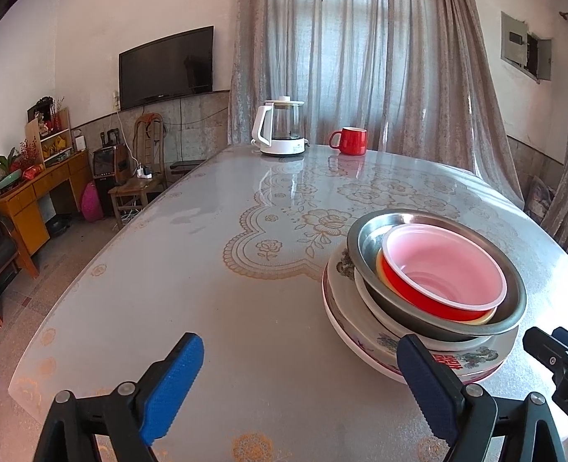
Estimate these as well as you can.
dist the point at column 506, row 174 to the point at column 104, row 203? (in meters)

3.66

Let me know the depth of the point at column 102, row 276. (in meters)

0.26

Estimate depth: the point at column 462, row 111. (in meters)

1.36

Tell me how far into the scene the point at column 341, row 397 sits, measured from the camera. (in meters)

0.15

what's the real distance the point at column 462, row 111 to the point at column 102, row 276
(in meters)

2.08

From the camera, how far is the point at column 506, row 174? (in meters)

1.43

